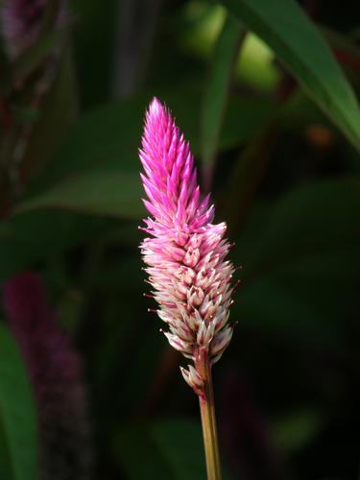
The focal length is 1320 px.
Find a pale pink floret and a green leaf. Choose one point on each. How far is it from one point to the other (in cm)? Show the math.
Pale pink floret: pixel (182, 245), depth ≈ 32.3 cm
Green leaf: pixel (219, 87), depth ≈ 45.1 cm
Offset in the image plane ≈ 5.5 cm
Depth offset = 45.1 − 32.3 = 12.8 cm
Straight-line distance = √(offset in the image plane² + depth offset²) = √(5.5² + 12.8²) = 13.9 cm
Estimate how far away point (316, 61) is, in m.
0.403
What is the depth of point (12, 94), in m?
0.542
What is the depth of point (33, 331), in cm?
50.9
